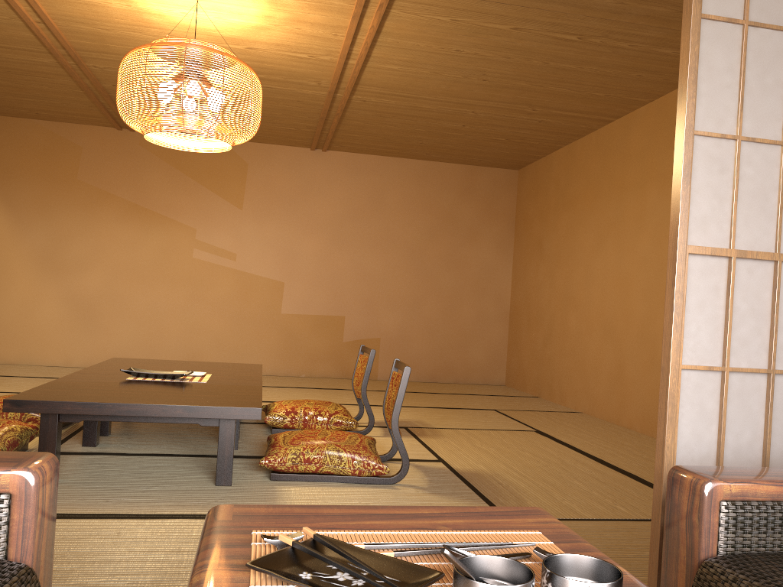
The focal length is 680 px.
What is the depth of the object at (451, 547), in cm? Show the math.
Opposite edges: (384, 550), (535, 545)
Actual size: about 19.3 cm
Apparent size = sqrt((535 - 384)^2 + (550 - 545)^2) = 151 px
Depth = focal length * actual size / apparent size = 680 * 19.3 / 151 = 86.9 cm
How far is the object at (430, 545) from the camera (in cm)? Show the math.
Opposite edges: (356, 546), (532, 544)
Actual size: about 22.5 cm
Apparent size = sqrt((532 - 356)^2 + (546 - 544)^2) = 176 px
Depth = focal length * actual size / apparent size = 680 * 22.5 / 176 = 86.9 cm
